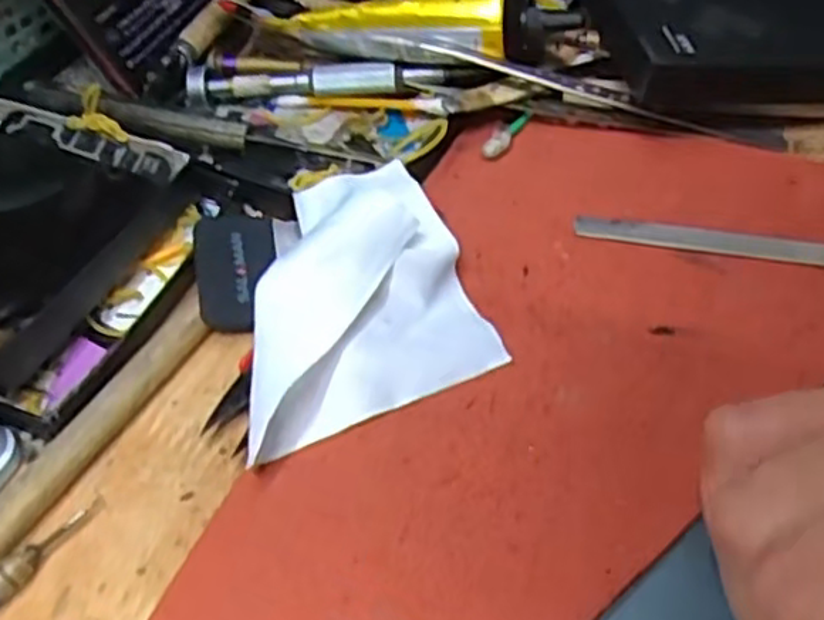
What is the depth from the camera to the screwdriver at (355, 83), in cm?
32.4
